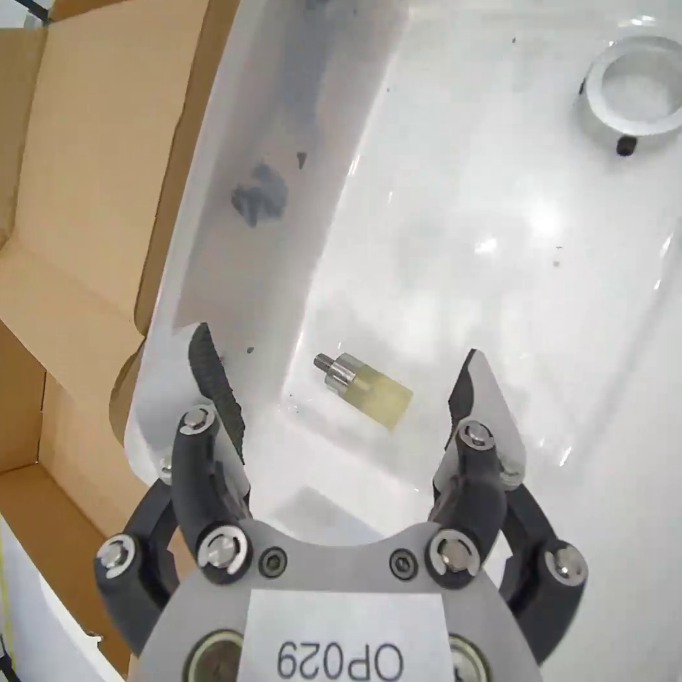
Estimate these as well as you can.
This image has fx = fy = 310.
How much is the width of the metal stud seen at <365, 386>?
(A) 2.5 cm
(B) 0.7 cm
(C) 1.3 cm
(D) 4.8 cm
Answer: A
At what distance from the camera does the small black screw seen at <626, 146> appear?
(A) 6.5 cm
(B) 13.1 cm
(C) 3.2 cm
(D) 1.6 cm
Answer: B
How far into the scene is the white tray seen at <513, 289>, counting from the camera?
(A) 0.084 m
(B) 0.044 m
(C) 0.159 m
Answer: C
